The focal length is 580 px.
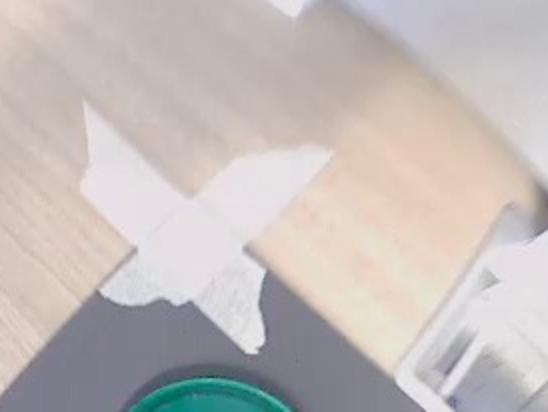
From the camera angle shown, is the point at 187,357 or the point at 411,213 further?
the point at 411,213

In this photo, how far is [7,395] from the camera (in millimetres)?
198

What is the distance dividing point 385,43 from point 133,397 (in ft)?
0.71

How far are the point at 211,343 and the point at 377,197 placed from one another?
0.324 feet

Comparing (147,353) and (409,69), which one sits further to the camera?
(409,69)

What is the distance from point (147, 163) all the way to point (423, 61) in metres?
0.14

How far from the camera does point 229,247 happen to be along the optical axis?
0.777ft

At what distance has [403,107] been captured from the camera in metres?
0.28

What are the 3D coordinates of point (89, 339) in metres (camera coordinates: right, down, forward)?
(-0.074, 0.053, 0.214)

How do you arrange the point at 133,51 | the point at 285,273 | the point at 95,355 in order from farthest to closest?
the point at 133,51 → the point at 285,273 → the point at 95,355

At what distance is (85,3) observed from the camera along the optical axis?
26.9cm

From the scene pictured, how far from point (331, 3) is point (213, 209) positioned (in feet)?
0.45

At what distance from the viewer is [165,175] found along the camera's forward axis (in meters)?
0.24

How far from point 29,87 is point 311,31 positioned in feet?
0.48

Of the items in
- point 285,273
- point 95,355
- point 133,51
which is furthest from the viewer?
point 133,51

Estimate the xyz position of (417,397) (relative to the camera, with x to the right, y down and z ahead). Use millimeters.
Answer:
(62, 82, 228)

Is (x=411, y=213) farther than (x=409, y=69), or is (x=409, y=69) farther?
(x=409, y=69)

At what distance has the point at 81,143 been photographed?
242 mm

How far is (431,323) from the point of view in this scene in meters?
0.24

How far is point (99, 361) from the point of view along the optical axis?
0.21 metres

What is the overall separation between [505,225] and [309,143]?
0.352ft

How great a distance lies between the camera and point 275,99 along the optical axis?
265 millimetres

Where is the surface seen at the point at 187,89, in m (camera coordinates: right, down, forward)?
(-0.040, -0.055, 0.259)
